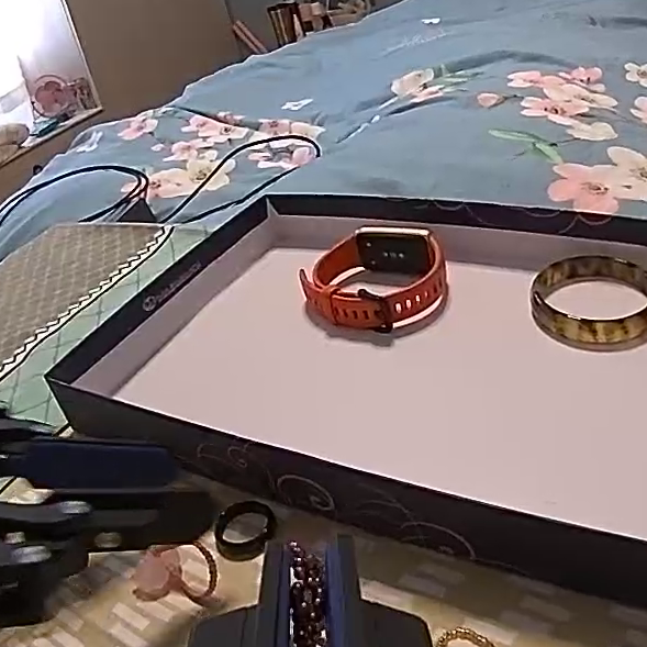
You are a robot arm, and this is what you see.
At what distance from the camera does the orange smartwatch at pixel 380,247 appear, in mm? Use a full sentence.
The camera sees the orange smartwatch at pixel 380,247 at a depth of 342mm.
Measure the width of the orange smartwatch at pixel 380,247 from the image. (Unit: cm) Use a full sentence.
The physical width of the orange smartwatch at pixel 380,247 comes out to 7.2cm.
